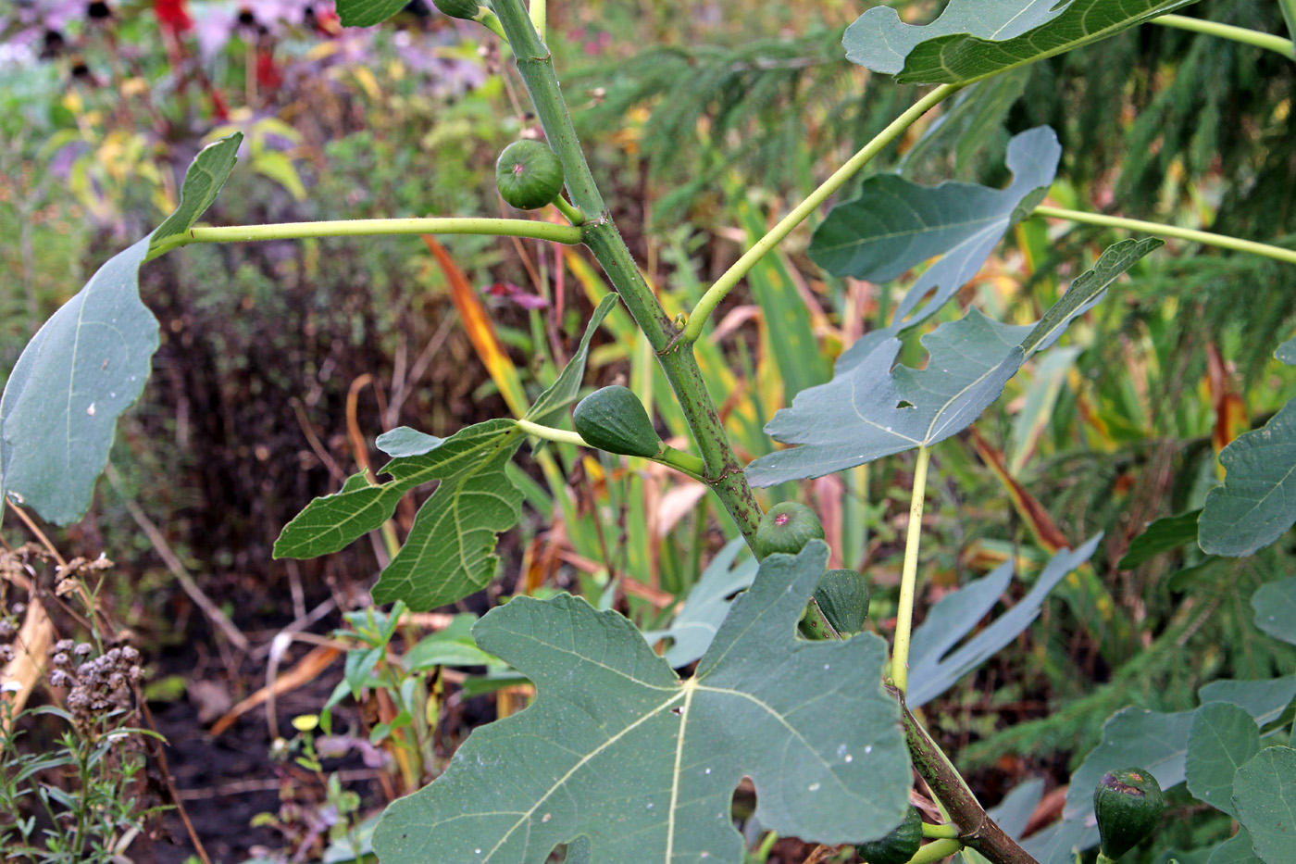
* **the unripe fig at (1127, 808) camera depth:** 46.1cm
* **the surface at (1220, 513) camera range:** 53.1cm
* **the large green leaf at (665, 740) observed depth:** 42.1cm
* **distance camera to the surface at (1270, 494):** 52.5cm
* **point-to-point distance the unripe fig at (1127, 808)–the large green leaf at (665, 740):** 17.1cm
